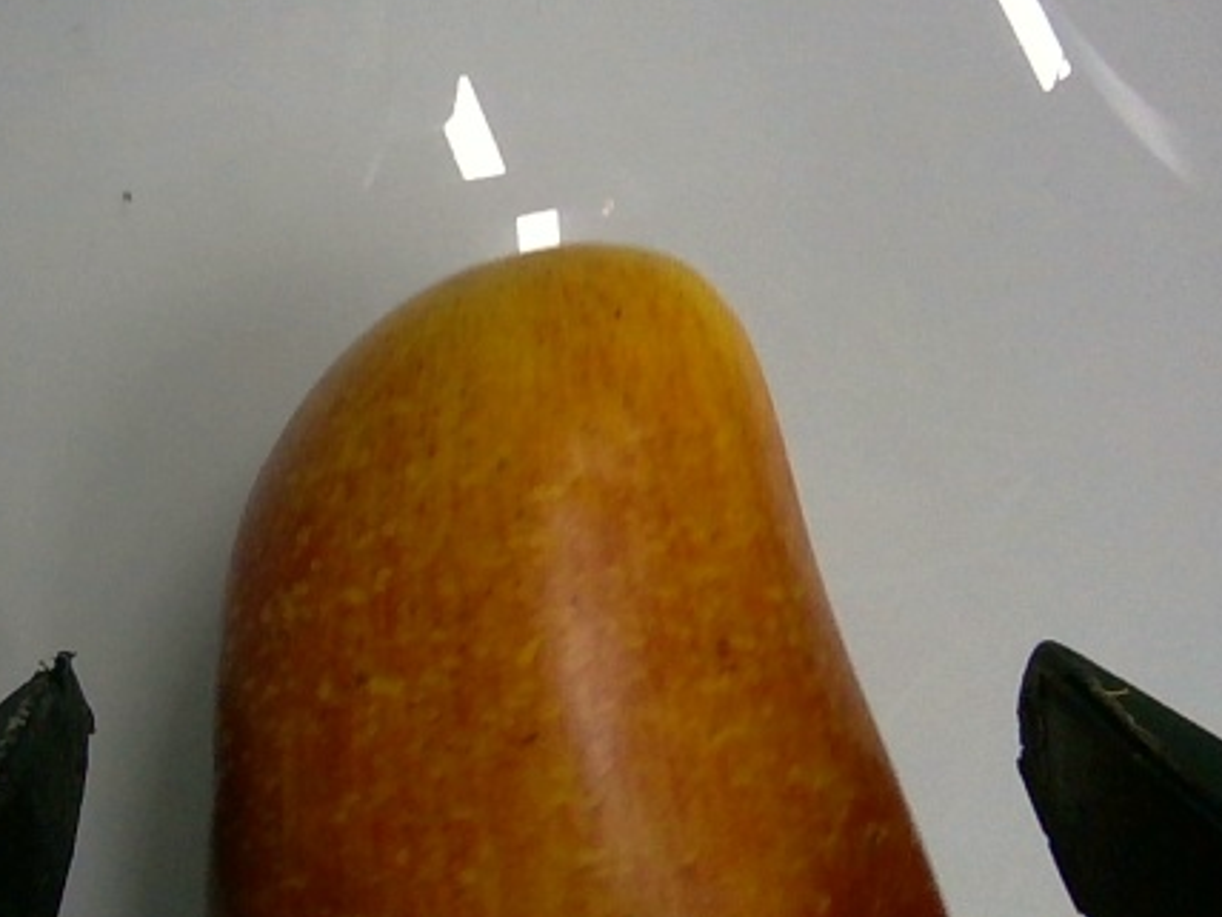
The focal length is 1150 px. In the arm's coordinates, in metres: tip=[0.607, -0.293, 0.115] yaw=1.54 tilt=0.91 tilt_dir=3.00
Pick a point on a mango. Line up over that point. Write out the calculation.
Mango: at (575, 729)
Where the gripper would land: (548, 697)
Offset right in the picture ≈ -0.003 m
Offset up in the picture ≈ -0.005 m
Picture right, in the arm's axes = (cos(yaw), sin(yaw)) = (cos(1.54), sin(1.54)) = (0.031, 1.000)
Picture up, in the arm's axes = (-sin(yaw), cos(yaw)) = (-1.000, 0.031)
Move = offset right · picture right + offset up · picture up = -0.003 · (0.031, 1.000) + (-0.005) · (-1.000, 0.031) = (0.005, -0.003) m
Goal = tip + move = (0.607, -0.293) + (0.005, -0.003) = (0.612, -0.296) m
Distance to move = √(0.005² + (-0.003)²) = 0.006 m
Lined up before moving (within 0.02 m)? 0.006 < 0.02, so yes
